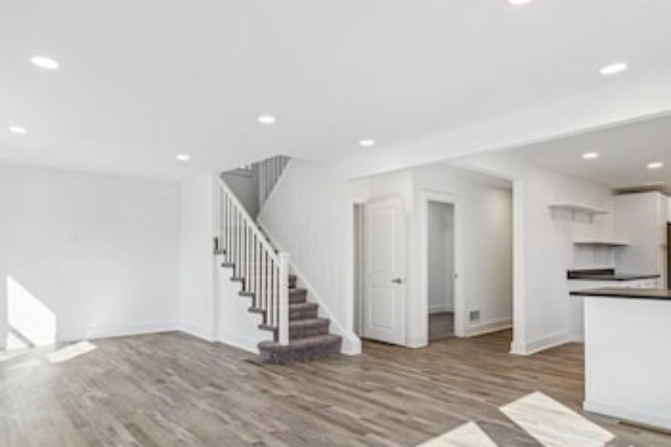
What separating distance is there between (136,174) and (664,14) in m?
6.35

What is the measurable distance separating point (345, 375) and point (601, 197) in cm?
606

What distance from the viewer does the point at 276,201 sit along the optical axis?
7247mm

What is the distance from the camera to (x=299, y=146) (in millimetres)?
5201

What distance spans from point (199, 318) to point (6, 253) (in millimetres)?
2782

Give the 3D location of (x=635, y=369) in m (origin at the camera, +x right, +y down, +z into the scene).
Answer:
(2.27, 1.15, 3.63)

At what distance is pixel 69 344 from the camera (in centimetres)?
598

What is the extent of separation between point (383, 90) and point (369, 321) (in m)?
4.20

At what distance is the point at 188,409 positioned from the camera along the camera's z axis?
3.52 meters

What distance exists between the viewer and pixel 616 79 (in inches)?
136

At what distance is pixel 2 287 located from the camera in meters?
5.69

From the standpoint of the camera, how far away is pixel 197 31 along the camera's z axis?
100 inches

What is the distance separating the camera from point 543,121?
3.98 m

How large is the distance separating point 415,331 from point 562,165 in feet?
9.89

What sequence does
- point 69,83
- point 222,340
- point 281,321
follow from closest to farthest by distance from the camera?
1. point 69,83
2. point 281,321
3. point 222,340

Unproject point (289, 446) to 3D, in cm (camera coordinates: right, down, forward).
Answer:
(-32, 148, 287)

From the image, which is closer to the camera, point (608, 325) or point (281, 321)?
point (608, 325)

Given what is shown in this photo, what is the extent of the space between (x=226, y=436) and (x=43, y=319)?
451cm

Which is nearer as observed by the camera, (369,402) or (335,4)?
(335,4)

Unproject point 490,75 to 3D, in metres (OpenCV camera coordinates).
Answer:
(1.03, -0.99, 3.30)

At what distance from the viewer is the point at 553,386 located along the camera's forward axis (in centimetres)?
449

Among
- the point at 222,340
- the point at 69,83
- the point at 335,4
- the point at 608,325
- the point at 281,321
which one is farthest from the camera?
the point at 222,340
